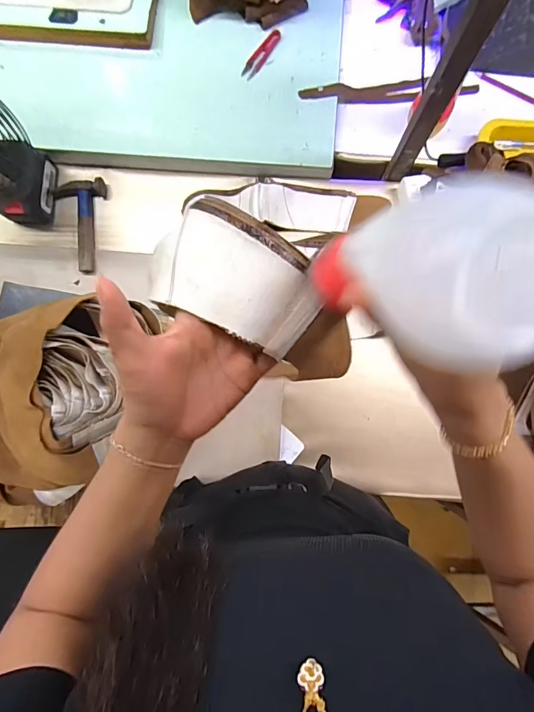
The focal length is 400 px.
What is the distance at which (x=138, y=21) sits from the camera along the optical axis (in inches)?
26.89

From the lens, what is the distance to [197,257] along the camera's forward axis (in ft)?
0.901

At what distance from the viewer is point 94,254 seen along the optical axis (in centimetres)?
68.8

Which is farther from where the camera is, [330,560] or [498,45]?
[498,45]

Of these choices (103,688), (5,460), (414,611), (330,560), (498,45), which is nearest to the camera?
(103,688)

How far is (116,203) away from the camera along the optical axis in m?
0.713

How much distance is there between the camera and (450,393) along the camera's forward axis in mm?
241

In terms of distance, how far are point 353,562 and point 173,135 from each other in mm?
724

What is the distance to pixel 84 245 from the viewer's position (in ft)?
2.236

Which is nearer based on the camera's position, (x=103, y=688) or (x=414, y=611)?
(x=103, y=688)

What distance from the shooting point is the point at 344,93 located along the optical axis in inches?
27.05

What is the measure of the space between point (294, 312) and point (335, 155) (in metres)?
0.527

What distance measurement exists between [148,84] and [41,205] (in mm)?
283

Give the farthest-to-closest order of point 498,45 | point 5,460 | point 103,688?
point 498,45
point 5,460
point 103,688

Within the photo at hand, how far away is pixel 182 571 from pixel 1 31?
86.3 cm

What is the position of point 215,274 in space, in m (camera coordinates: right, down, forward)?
(-0.035, -0.056, 0.274)

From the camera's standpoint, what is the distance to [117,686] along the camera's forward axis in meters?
0.188

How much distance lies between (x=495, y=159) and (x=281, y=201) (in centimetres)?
32.8

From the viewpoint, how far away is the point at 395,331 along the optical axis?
16.8 cm

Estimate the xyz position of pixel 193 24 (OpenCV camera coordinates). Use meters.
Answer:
(-0.130, -0.584, 0.705)

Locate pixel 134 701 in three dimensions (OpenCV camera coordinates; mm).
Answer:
(-60, 157, 181)

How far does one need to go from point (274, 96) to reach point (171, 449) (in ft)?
2.163

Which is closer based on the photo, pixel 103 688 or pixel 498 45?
pixel 103 688
